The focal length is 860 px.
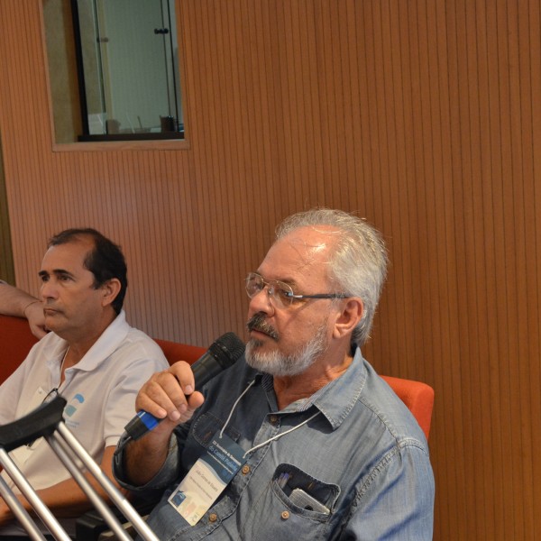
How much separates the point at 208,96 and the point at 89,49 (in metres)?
1.00

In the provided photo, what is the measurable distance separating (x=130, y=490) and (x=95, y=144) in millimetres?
1966

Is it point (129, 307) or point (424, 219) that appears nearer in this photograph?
point (424, 219)

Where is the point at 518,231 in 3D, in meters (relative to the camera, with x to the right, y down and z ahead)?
(0.71, -0.11, 2.46)

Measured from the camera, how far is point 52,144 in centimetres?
401

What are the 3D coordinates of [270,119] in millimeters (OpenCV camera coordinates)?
(2, -538, 3051)

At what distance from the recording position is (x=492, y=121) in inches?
96.9

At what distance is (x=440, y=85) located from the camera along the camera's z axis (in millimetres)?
2553

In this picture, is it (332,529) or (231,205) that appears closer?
(332,529)

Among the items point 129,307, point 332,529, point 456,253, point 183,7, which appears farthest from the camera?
point 129,307

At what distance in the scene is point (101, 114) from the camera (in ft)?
13.0

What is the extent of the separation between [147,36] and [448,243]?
168 centimetres

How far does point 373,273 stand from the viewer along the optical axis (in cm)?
212

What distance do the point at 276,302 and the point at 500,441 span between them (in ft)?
3.32

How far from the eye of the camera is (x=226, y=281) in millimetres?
3354

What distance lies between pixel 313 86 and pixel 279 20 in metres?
0.27

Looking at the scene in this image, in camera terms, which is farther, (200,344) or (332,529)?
(200,344)

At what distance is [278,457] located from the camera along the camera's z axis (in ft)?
6.48

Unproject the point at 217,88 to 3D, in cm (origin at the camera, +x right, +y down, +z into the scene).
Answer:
(-20, -68, 322)

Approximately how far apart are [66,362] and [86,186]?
1.18 metres

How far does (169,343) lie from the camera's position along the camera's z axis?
2.94 m

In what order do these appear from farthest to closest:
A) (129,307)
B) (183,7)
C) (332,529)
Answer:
1. (129,307)
2. (183,7)
3. (332,529)

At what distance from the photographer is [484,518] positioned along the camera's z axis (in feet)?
8.98
